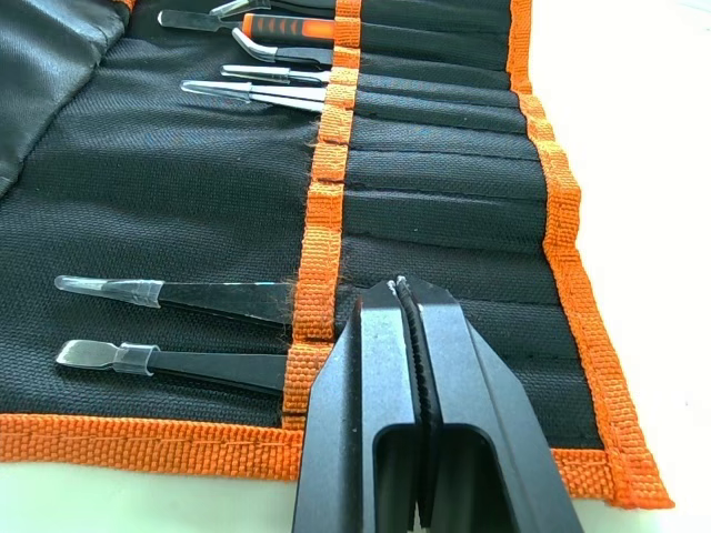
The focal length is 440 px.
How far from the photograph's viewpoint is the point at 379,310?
7.9 cm

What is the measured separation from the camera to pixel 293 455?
0.086 meters

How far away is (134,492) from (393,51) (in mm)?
164

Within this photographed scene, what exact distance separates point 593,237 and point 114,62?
170 millimetres

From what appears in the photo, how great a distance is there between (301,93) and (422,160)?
1.98 inches

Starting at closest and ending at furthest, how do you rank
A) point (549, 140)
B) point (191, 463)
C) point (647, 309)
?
point (191, 463), point (647, 309), point (549, 140)

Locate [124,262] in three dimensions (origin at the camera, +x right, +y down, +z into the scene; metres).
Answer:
(-0.058, 0.000, 0.108)

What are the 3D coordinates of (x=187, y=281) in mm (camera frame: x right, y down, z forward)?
(-42, 5, 108)

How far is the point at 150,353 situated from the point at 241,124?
0.078 metres

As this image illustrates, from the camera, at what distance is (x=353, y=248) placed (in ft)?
0.373

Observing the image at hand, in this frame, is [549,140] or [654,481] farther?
[549,140]

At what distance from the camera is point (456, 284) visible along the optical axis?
0.111 meters

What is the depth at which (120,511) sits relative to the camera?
8.2 cm

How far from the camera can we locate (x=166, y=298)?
4.02 inches

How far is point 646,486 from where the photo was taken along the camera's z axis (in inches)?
3.33

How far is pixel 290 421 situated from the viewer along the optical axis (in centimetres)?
8.7

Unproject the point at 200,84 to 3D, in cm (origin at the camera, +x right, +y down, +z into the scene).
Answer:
(-5.4, -6.1, 14.8)

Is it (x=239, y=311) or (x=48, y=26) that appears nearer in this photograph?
(x=239, y=311)

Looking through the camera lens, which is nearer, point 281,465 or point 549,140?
point 281,465

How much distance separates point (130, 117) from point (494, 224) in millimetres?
116

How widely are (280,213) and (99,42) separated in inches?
3.95

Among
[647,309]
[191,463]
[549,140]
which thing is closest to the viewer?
[191,463]

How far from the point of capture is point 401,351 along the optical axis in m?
0.067
